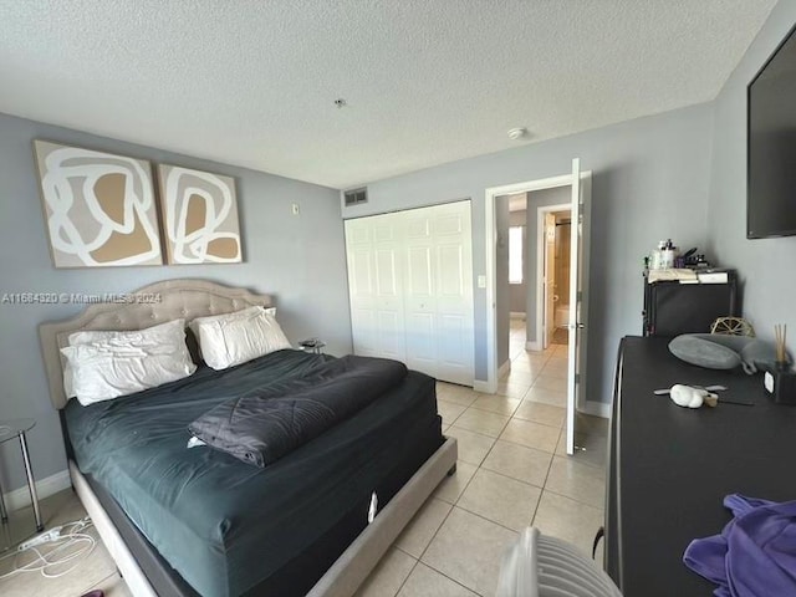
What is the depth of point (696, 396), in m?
1.09
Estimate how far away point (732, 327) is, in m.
1.66
